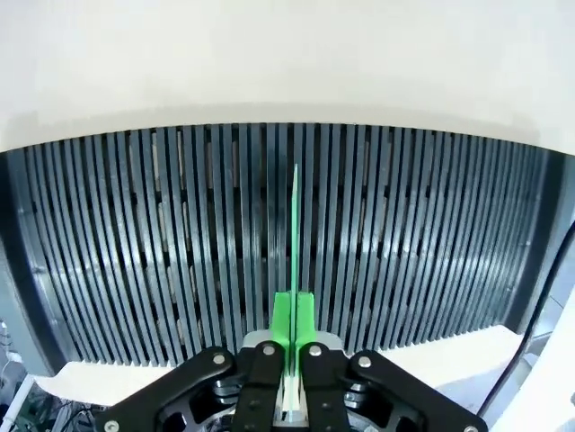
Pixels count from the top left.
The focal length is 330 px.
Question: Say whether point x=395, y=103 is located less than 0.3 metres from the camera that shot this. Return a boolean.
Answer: True

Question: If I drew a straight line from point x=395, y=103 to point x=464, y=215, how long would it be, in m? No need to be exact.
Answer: 0.10

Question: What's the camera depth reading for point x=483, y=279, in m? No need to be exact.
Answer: 0.24

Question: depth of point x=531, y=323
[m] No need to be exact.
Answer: 0.24

